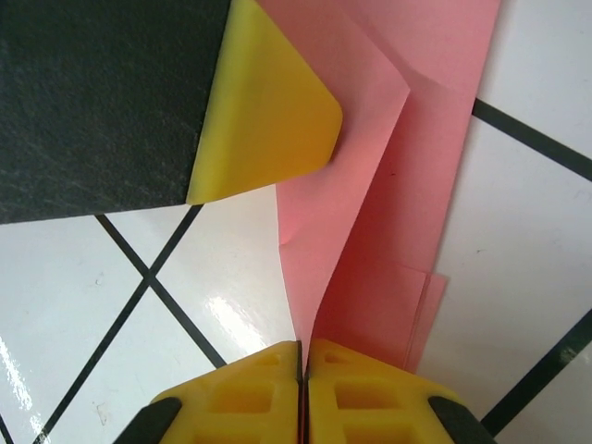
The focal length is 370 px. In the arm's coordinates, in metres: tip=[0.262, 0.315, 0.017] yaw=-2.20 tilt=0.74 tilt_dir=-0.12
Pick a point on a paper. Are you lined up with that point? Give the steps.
Paper: pixel (370, 231)
Where the gripper would land, going straight down: (315, 355)
Gap right in the picture ≈ 0.017 m
Gap up in the picture ≈ 0.032 m
Picture right, in the arm's axes = (cos(yaw), sin(yaw)) = (cos(-2.20), sin(-2.20)) = (-0.589, -0.808)
Picture up, in the arm's axes = (-sin(yaw), cos(yaw)) = (0.808, -0.589)
Move = gap right * picture right + gap up * picture up = 0.017 * (-0.589, -0.808) + 0.032 * (0.808, -0.589) = (0.016, -0.033) m
Goal = tip + move = (0.262, 0.315) + (0.016, -0.033) = (0.278, 0.282) m
Distance to move = sqrt(0.016^2 + (-0.033)^2) = 0.037 m
Lined up (within 0.02 m)? 0.037 >= 0.02, so no
